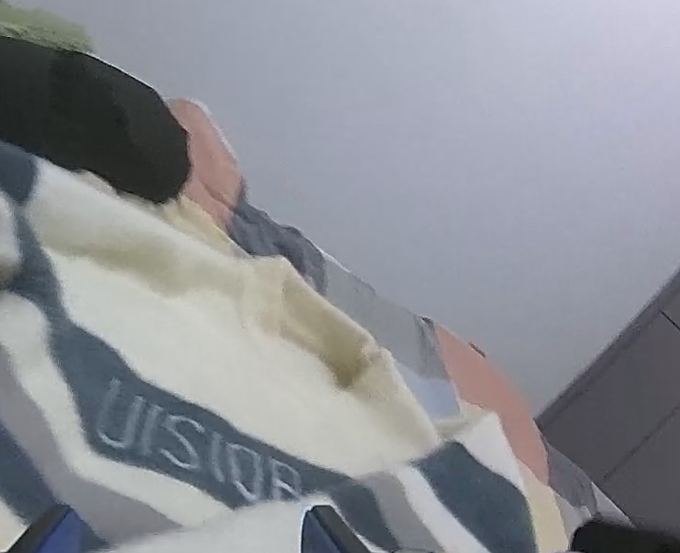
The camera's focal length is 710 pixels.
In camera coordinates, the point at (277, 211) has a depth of 1.92 m.
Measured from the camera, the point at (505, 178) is 1.96 m away.
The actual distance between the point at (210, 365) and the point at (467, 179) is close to 1.59 m.
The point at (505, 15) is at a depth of 1.80 m.
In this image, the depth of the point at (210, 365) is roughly 0.46 m.
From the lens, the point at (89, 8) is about 1.65 m away.
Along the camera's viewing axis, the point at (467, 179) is 1.95 m out.
